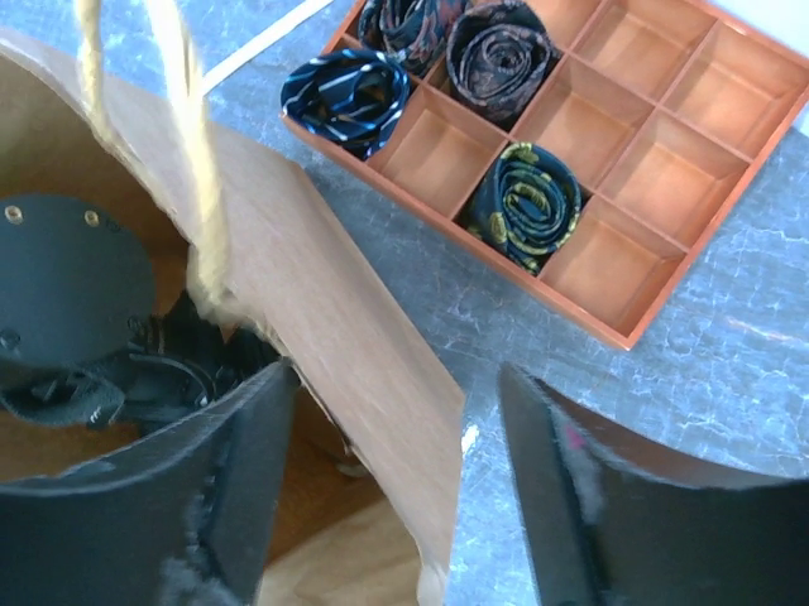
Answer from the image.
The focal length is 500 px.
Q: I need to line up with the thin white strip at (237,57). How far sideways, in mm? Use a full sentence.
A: The side-to-side move that centers the gripper on the thin white strip at (237,57) is 156mm left.
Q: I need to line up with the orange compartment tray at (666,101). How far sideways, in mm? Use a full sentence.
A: The side-to-side move that centers the gripper on the orange compartment tray at (666,101) is 230mm right.
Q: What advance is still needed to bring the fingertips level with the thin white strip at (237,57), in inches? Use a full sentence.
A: The along-axis distance from the fingertips to the thin white strip at (237,57) works out to 16.3in.
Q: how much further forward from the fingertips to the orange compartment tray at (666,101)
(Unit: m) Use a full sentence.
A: Ignoring sideways offset, the orange compartment tray at (666,101) is ahead of the fingertips along the tool axis by 0.321m.
